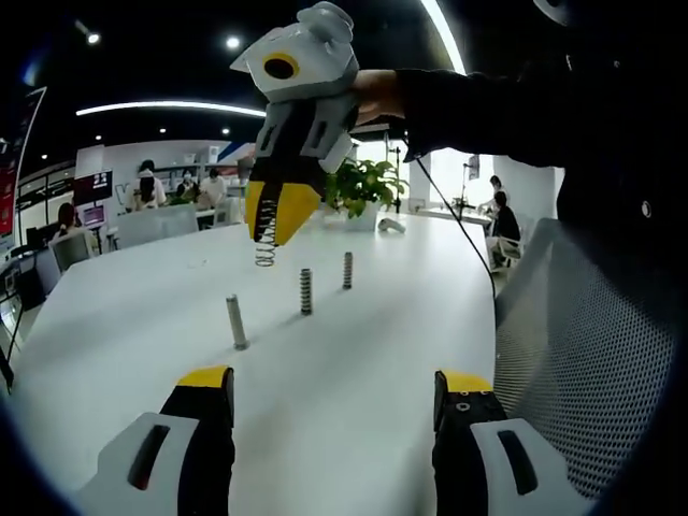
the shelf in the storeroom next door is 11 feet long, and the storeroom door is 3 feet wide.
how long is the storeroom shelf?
the storeroom shelf is 11 feet long.
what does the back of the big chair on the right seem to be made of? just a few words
dark mesh
Given 0.12 metres, is the bare pin near (235, 321) nearer the camera than that? Write 1 for yes and 0 for no.
0
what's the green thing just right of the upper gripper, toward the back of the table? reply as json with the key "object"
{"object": "potted plant"}
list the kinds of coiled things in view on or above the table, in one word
springs
What is the distance between the camera and the spot near (266, 239), in m? Tell me briefly.
Around 0.169 metres.
distance the bare pin near (235, 321) and the spot near (266, 239)
Report lengths in m. Tell me briefly.
Roughly 0.090 metres in a straight line.
